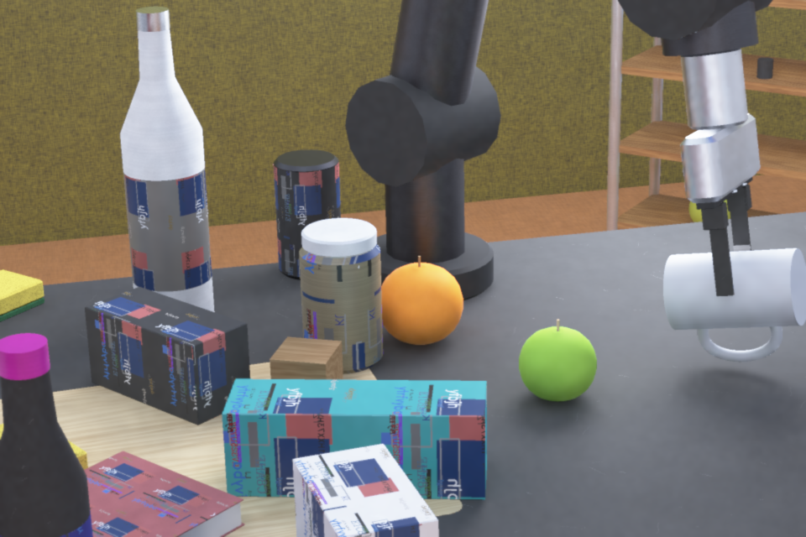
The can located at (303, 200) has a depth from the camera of 168 centimeters.
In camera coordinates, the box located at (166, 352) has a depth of 141 centimeters.
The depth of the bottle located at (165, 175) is 155 centimeters.
